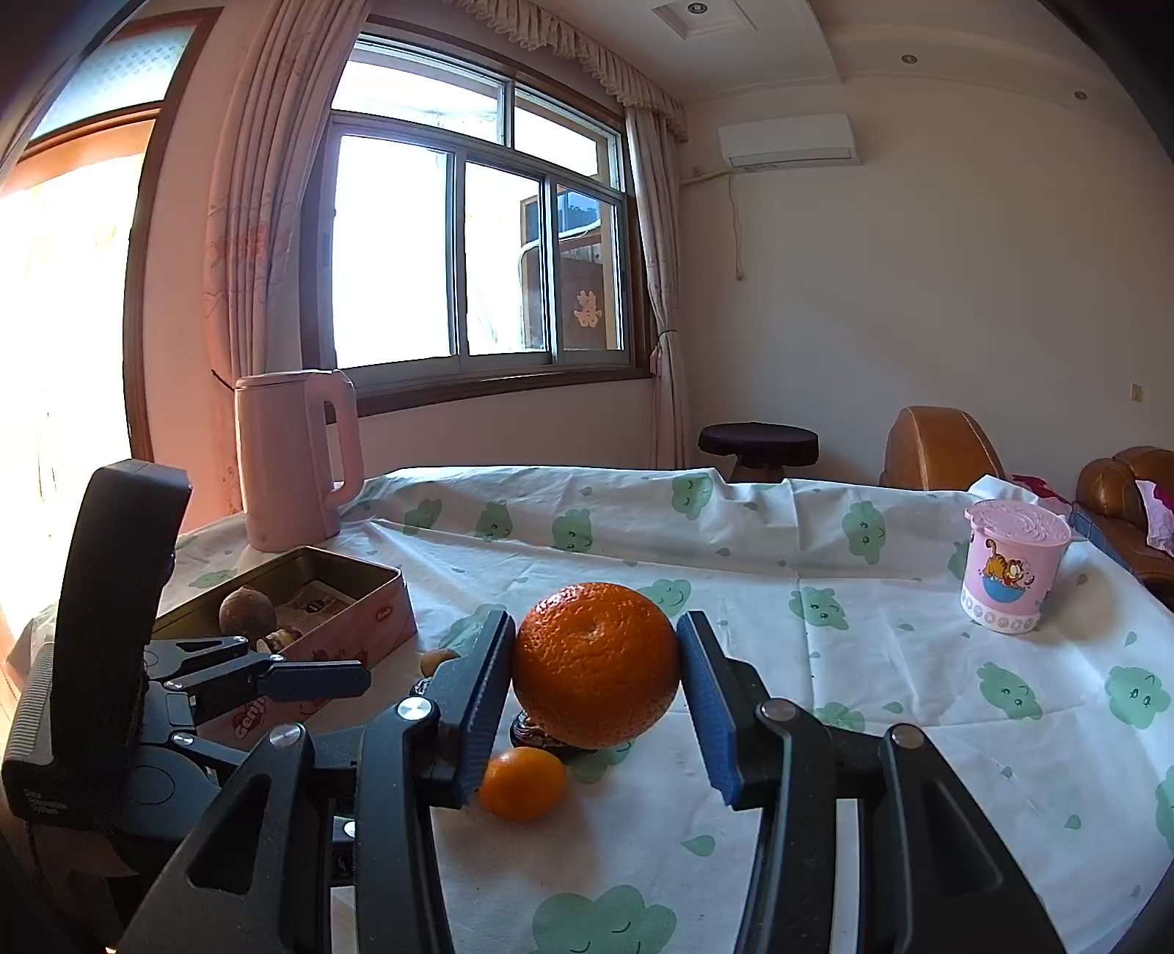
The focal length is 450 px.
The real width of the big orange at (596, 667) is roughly 41 mm.
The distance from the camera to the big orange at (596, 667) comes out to 100 mm.
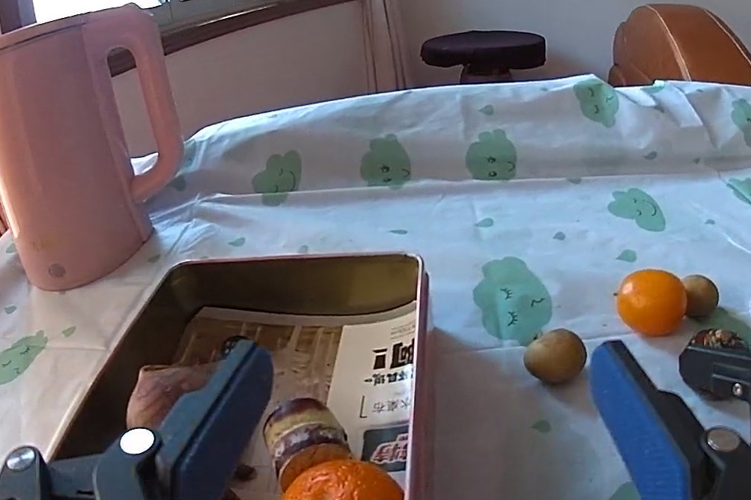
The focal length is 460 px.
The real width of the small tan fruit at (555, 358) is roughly 27 mm.
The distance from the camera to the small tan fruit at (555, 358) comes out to 195 mm.
